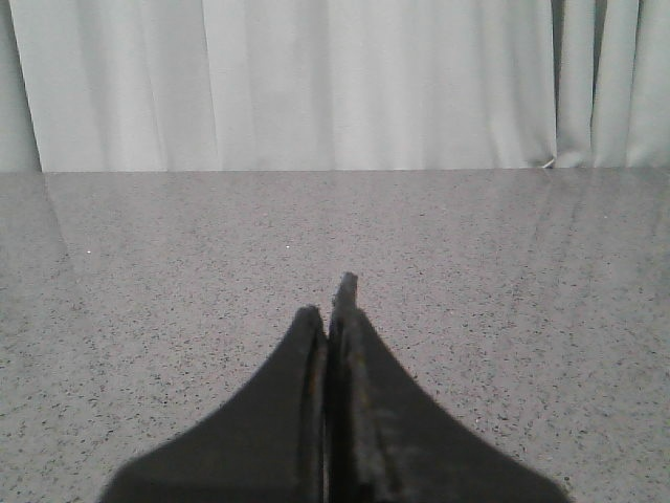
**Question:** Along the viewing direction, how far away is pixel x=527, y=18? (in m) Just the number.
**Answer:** 0.716

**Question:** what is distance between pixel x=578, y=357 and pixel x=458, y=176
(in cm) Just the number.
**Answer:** 43.2

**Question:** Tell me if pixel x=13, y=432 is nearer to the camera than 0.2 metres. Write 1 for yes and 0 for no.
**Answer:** 0

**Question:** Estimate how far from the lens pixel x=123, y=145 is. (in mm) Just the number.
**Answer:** 827

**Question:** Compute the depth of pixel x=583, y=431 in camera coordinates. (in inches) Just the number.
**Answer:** 12.6

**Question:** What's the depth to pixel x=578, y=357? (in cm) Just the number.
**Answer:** 38.5

